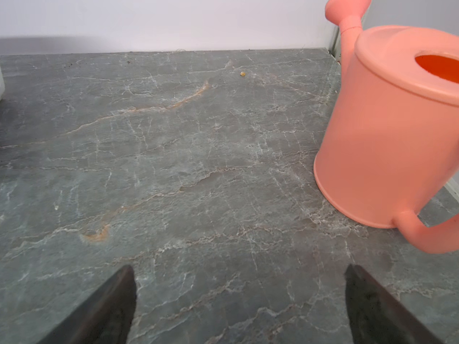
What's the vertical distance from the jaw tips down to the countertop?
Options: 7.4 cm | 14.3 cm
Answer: 7.4 cm
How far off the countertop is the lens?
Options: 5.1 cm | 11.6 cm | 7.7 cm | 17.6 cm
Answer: 17.6 cm
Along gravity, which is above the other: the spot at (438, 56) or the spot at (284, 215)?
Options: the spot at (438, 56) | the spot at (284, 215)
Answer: the spot at (438, 56)
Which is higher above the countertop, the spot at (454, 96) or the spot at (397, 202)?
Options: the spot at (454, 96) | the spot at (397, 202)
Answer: the spot at (454, 96)
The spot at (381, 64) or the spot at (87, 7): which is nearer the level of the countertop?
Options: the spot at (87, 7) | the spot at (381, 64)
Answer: the spot at (87, 7)
